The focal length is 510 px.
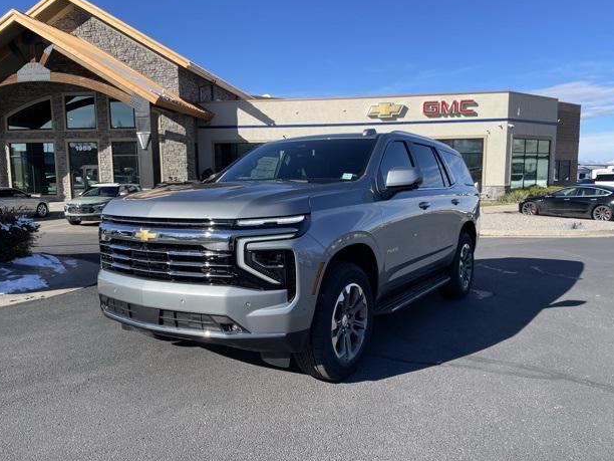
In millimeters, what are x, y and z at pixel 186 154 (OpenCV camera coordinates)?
(-6278, -3960, 26418)

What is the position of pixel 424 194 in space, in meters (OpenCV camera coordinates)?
(1.23, -0.38, 5.32)

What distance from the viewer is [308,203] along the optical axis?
11.7 ft

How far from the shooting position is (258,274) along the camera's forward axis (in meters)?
3.34

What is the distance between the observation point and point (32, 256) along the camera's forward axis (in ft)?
28.9

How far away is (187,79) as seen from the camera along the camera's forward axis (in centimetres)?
2823

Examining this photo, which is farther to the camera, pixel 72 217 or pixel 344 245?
pixel 72 217

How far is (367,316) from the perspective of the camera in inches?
164

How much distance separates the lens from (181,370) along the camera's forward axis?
164 inches

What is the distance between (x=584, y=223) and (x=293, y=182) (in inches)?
597

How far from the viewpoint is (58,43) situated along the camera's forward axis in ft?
72.1

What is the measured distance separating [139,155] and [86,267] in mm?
14845

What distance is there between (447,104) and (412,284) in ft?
76.8

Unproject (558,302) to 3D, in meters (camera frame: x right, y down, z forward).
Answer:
(3.17, 0.91, 6.42)

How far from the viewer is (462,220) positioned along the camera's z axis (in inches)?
252

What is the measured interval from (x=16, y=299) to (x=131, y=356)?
301cm

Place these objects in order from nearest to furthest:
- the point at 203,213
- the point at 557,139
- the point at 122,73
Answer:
1. the point at 203,213
2. the point at 122,73
3. the point at 557,139

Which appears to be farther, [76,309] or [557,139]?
[557,139]

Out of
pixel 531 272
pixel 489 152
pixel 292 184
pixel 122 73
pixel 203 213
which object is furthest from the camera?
pixel 489 152

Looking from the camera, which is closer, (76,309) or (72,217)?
(76,309)

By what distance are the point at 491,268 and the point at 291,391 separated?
6.12 metres

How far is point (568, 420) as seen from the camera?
3353 mm

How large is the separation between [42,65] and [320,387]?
2440cm
